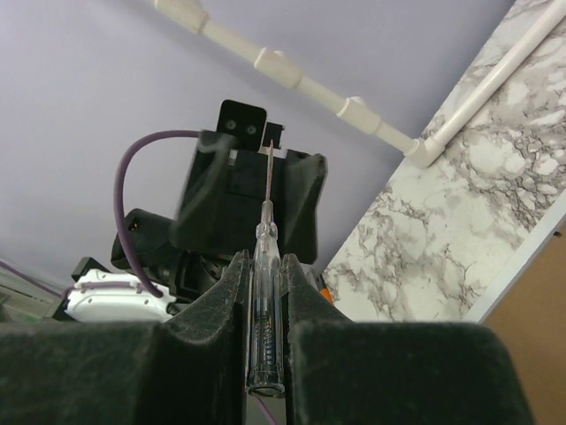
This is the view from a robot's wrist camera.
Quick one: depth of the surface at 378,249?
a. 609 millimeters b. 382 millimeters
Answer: a
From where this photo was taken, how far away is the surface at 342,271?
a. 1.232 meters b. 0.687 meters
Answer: b
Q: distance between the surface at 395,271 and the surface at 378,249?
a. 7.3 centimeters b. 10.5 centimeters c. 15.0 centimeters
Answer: a
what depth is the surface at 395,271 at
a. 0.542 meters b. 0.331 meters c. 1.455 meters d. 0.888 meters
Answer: a
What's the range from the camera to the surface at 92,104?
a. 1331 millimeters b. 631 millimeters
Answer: b
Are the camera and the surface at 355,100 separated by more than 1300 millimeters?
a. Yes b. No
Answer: b
